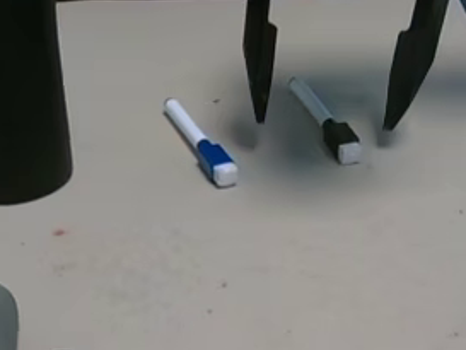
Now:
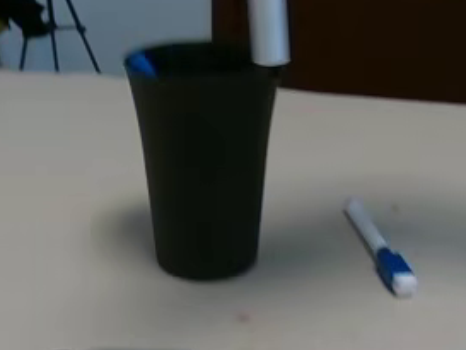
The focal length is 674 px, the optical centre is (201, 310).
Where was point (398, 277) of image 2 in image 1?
[219, 168]
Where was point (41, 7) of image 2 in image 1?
out of view
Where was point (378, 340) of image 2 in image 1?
[202, 234]
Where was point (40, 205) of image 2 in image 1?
out of view
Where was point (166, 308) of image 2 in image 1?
out of view
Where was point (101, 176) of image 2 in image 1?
out of view
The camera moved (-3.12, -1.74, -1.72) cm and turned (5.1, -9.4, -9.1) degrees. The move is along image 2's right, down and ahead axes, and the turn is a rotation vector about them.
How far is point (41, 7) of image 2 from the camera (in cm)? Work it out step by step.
Match in image 1: out of view, so can't triangulate
Depth by eye: about 169.6 cm
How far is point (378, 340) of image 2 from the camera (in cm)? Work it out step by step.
Match in image 1: (202, 234)
Lens distortion: small
With the camera's turn undone = (202, 234) rotated by (-5.1, 9.4, 9.1) degrees = (320, 303)
Parallax in x = 320 - 378 = -58 px
Pixels from centre = 320 - 201 = 119 px
Depth = (focal length * move right - pixels from centre * move ahead) / parallax = (674 * (-3.12) - 119 * (-1.72)) / (-58) = (-2102.88 - (-204.68)) / (-58) = -1898.2 / (-58) = 32.7 cm
